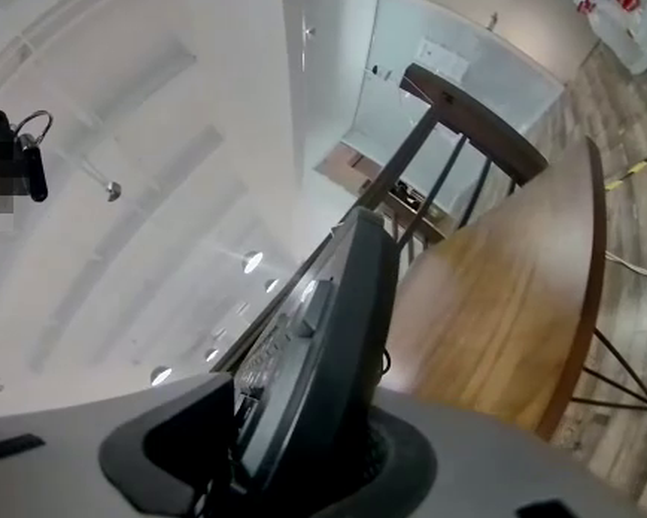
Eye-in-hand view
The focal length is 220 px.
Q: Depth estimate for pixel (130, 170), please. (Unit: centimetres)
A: I'd estimate 211.8 cm.
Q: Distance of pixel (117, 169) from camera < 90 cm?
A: no
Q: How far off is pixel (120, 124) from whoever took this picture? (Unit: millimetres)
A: The depth is 1676 mm.
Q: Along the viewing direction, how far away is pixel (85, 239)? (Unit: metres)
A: It's about 1.991 m away.
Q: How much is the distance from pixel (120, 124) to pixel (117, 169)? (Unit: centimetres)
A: Approximately 56.9 cm.
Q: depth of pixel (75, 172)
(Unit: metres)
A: The camera is 1.489 m from pixel (75, 172).
